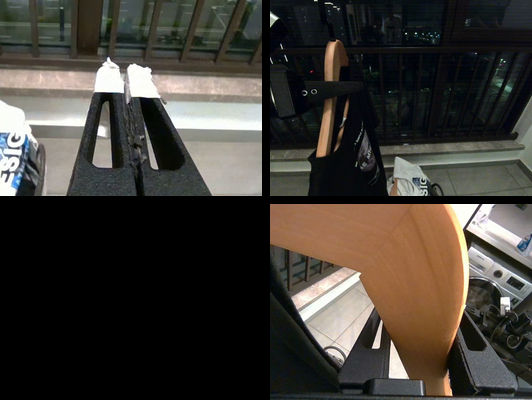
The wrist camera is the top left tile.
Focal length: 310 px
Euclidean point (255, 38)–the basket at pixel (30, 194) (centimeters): 86.1
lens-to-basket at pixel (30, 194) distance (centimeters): 65.2
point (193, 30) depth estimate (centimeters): 98.2
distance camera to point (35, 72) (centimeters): 99.9
